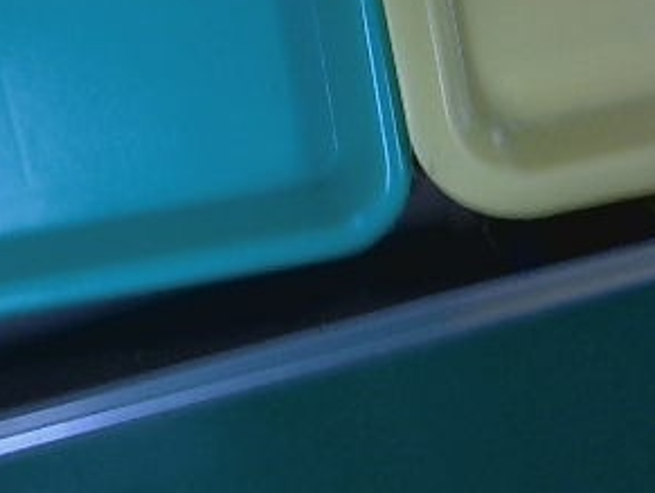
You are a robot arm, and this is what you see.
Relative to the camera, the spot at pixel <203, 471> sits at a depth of 315 millimetres.
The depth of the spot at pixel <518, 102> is 346 millimetres.
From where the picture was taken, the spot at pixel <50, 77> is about 341 millimetres away.
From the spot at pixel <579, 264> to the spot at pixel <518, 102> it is 64 millimetres.
